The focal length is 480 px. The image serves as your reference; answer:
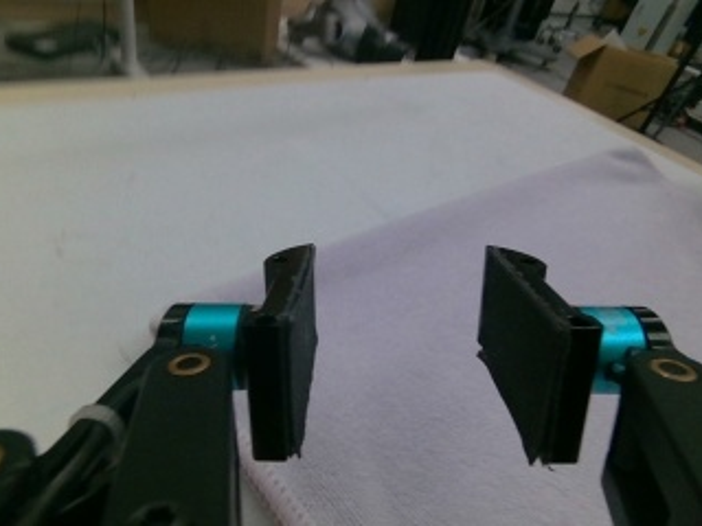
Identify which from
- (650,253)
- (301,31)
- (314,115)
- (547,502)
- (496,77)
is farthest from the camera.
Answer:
(301,31)

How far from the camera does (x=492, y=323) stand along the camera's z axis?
9.7cm

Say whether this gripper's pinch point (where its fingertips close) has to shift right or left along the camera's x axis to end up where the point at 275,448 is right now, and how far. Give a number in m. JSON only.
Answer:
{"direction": "left", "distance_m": 0.023}

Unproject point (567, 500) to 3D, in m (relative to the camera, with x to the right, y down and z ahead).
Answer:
(0.069, 0.076, 0.150)

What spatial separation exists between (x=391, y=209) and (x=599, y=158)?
0.799 ft

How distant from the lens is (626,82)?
2434mm

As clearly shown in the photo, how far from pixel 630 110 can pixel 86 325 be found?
294.4 cm

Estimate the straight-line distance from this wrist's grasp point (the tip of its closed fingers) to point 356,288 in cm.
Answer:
9.5

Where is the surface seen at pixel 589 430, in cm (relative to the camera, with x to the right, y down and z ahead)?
(8.8, 6.2, 17.4)

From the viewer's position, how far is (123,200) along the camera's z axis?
22.0 cm

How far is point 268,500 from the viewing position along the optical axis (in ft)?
0.43

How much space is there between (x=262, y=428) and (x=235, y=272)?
0.13 metres

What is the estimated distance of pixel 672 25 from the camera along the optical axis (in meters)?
3.06

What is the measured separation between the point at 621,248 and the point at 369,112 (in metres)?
0.20

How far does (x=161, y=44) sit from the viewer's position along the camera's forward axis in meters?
2.05

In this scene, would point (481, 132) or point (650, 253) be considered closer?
point (650, 253)

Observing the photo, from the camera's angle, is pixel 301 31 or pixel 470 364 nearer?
pixel 470 364

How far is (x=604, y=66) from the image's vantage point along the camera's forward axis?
2.42m

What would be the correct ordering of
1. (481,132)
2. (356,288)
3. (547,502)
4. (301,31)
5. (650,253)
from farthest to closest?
(301,31)
(481,132)
(650,253)
(356,288)
(547,502)

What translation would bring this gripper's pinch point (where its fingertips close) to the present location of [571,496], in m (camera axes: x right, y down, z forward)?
(0.060, 0.069, 0.039)

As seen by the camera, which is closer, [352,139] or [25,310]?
[25,310]

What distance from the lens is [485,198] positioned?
29.8 cm

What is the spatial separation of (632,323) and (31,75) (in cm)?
201.5

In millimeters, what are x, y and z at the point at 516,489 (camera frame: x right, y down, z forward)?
(52, 72, 149)

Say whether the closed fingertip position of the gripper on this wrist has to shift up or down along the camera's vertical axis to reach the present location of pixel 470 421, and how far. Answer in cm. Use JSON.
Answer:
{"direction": "down", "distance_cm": 4.9}

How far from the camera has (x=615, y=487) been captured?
69 mm

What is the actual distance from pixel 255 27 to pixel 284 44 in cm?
29.7
